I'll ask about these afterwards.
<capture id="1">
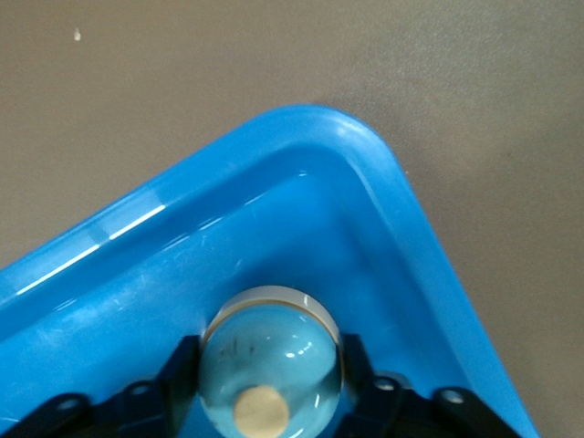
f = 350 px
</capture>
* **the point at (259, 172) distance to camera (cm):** 13
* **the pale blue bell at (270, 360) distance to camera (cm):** 13
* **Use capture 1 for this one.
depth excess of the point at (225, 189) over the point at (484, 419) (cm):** 4
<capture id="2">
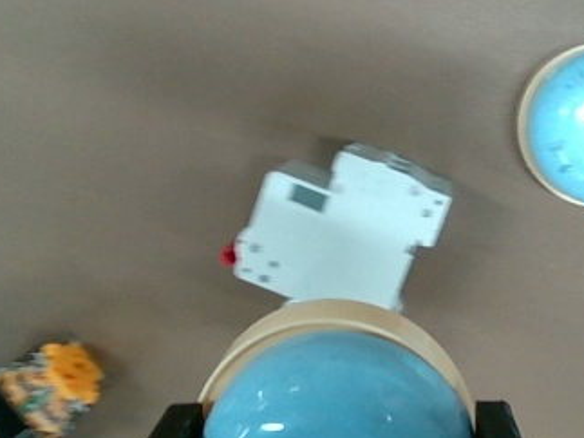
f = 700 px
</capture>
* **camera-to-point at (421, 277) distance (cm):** 29
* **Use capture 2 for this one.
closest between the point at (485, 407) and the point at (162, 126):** point at (485, 407)
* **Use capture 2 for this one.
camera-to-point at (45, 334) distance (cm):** 34
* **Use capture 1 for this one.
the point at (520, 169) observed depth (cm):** 15
